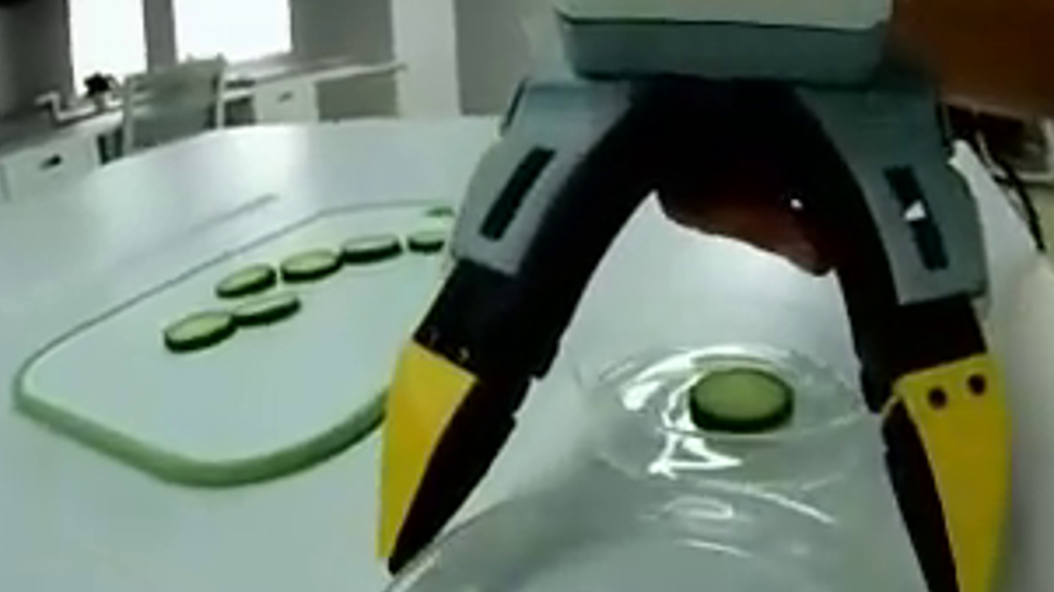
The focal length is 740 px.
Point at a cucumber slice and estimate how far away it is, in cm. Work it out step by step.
Position in the image: (733, 401)
Endpoints: (691, 399), (793, 399)
Size in the image = 793 − 691 = 102 px
True size ≈ 3.2 cm
Depth = focal length × true size / size in the image = 740 × 3.2 / 102 = 23.2 cm
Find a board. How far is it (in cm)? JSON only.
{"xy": [264, 404], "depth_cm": 22.6}
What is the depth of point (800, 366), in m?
0.261
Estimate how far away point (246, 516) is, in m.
0.180
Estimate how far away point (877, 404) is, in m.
0.150
